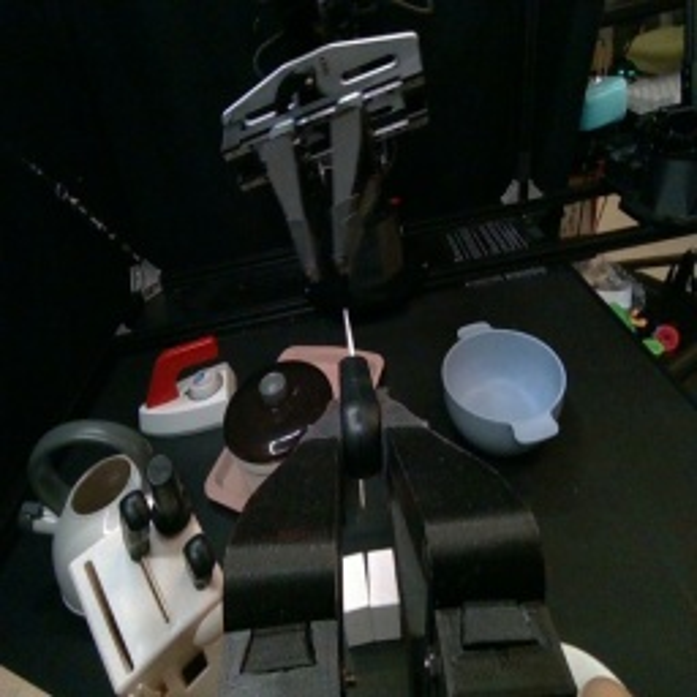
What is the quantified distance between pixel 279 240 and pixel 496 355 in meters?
0.434

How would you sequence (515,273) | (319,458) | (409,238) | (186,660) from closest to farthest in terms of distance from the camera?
1. (319,458)
2. (186,660)
3. (515,273)
4. (409,238)

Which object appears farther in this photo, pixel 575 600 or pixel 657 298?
pixel 657 298

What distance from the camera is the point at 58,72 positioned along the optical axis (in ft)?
1.922

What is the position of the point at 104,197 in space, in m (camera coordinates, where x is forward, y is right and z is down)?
(0.661, -0.372, -0.182)

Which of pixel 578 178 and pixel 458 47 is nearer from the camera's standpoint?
pixel 458 47

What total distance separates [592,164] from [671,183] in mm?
167

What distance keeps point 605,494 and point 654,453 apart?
0.062 m

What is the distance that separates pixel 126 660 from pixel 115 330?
50.7cm

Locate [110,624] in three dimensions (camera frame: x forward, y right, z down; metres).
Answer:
(0.228, -0.125, 0.111)

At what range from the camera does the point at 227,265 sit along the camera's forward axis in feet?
2.448

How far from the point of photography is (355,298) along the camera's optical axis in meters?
0.580

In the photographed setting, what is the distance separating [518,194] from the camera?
709mm

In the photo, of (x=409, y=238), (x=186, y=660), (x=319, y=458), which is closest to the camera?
(x=319, y=458)

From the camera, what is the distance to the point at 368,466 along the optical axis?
0.117 m

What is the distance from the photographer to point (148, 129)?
0.663 metres

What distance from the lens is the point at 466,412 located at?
370 millimetres

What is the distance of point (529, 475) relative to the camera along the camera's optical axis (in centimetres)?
37.1

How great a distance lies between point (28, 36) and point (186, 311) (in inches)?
12.93

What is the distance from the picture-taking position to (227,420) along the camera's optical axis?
0.398m

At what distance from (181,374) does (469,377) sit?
1.087ft

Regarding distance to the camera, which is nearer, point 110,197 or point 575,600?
point 575,600

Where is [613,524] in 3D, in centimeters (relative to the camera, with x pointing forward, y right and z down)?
(32.8, 21.3, 10.1)
